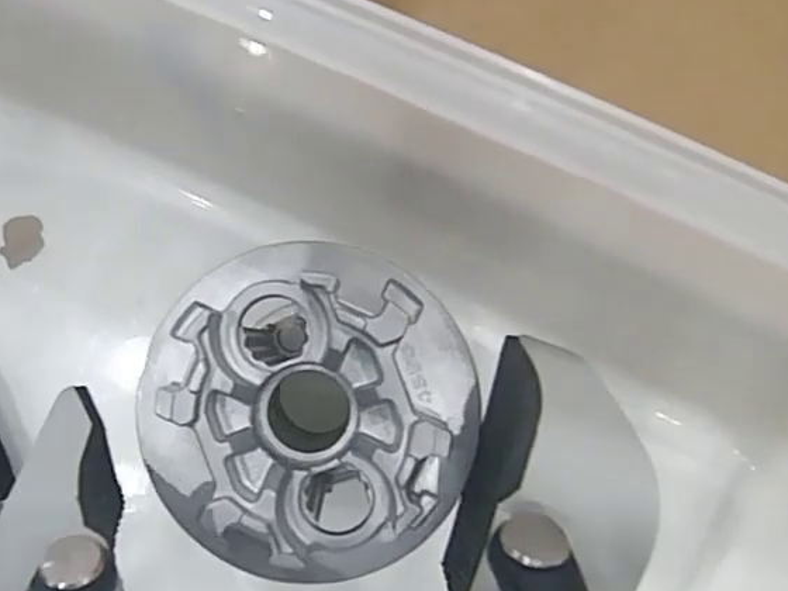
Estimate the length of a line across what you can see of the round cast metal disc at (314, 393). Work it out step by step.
Real span ≈ 5.4 cm
Edge pixels: (252, 573), (363, 253)
Span in the image = sqrt((363 - 252)^2 + (573 - 253)^2) = 339 px
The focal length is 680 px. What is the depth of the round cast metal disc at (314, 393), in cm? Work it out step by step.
Distance from the camera = focal length * real span / span in the image = 680 * 5.4 / 339 = 10.8 cm
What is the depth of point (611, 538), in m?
0.09
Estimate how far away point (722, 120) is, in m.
0.17
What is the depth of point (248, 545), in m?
0.11
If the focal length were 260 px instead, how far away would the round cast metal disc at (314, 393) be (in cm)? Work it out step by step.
Distance from the camera = focal length * real span / span in the image = 260 * 5.4 / 339 = 4.1 cm
